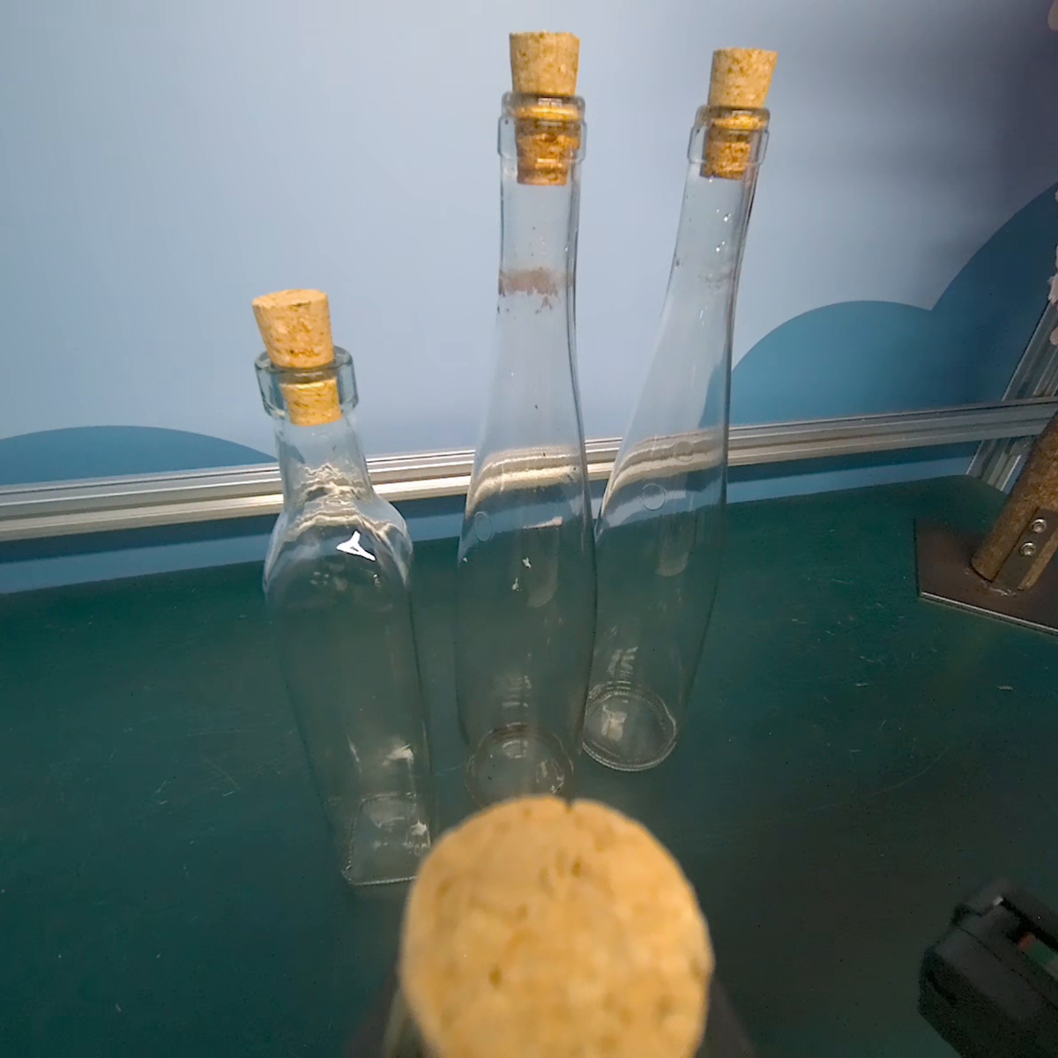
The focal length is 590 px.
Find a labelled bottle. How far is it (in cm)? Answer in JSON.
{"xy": [661, 509], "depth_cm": 27.9}
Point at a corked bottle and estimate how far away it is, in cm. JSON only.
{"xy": [526, 538], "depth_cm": 24.7}
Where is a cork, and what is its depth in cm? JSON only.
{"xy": [743, 68], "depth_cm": 20.3}
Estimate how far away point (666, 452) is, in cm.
26.9
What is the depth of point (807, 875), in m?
0.34
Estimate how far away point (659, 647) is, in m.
0.32
